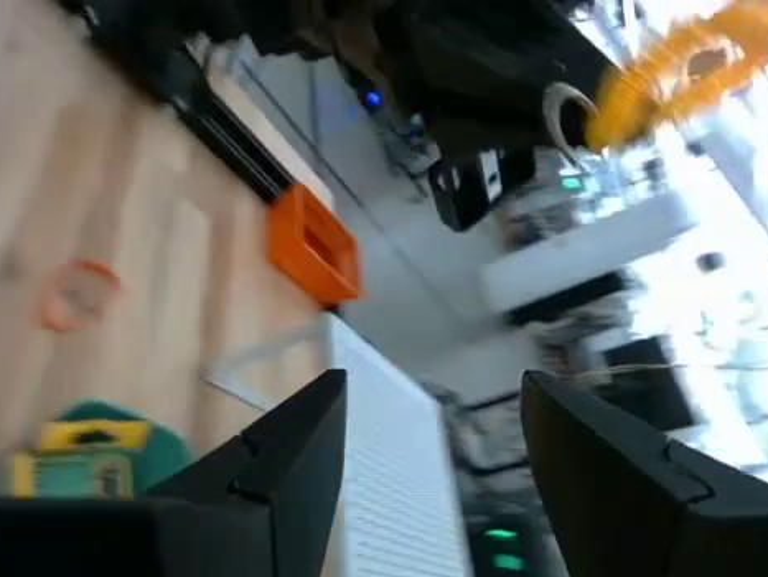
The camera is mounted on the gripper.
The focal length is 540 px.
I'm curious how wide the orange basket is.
I'd put it at 16.0 cm.
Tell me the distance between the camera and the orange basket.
Roughly 66.9 cm from the viewpoint.
